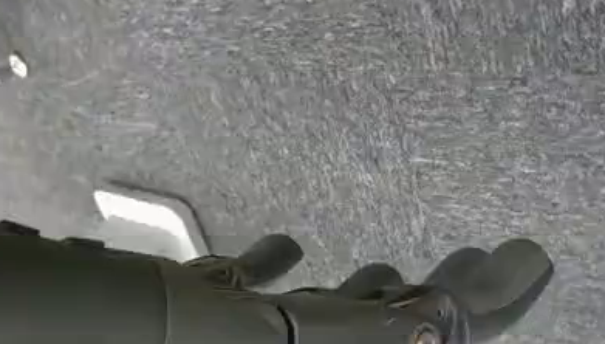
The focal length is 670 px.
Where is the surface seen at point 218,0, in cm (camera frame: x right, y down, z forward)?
(-10.1, -21.1, 84.8)

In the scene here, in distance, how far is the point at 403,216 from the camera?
0.862m

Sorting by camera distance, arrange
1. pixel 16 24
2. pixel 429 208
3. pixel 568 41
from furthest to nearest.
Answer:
1. pixel 16 24
2. pixel 429 208
3. pixel 568 41

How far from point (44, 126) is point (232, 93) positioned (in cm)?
52.7

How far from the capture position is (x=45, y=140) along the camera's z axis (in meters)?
1.313

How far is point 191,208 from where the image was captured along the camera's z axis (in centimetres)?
114.1

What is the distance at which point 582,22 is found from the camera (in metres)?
0.593

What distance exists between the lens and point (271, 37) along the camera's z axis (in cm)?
82.8

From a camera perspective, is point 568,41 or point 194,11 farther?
point 194,11

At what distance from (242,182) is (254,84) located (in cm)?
18.5

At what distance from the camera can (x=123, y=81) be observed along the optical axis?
1.056m

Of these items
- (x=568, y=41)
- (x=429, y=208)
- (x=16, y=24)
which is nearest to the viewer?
(x=568, y=41)

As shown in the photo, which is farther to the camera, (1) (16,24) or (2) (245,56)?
(1) (16,24)

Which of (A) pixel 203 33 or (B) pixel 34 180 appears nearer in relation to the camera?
(A) pixel 203 33

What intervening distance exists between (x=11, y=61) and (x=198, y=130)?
1.435ft

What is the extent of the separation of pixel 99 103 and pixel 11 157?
1.389 ft

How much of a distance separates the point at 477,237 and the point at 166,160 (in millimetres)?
535

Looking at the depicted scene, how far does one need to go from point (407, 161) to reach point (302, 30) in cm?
20.0

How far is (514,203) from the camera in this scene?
2.454ft

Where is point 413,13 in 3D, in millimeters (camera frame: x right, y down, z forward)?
(117, -165, 692)

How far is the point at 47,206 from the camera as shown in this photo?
1475 millimetres

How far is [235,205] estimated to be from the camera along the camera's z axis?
3.474ft

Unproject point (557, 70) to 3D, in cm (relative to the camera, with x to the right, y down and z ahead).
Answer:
(24.8, -9.8, 63.2)
